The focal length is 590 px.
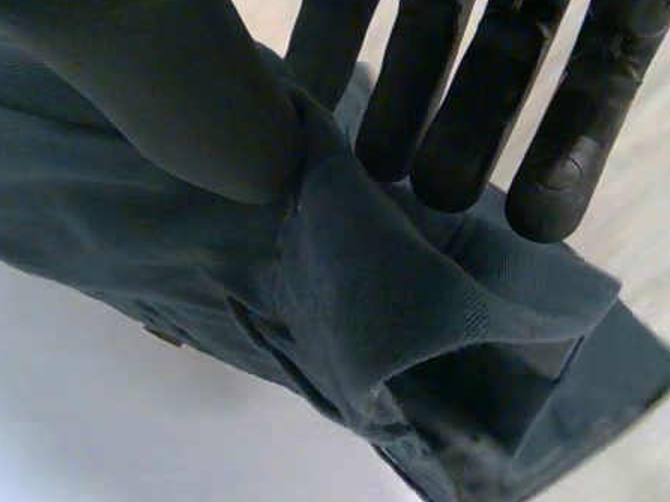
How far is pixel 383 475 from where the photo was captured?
1.853 feet

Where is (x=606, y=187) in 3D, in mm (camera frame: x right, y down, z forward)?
(254, -60, 540)

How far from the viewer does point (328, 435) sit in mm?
544

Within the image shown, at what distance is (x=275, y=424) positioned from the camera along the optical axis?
503 mm

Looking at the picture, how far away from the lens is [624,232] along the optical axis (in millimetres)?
530

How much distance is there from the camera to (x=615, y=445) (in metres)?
0.52

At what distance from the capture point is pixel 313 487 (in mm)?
483

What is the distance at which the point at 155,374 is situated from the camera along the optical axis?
44.1 centimetres

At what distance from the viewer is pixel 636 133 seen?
0.53 meters

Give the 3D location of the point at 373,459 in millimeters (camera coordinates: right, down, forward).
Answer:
(37, 198, 572)

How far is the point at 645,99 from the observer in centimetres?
52.8
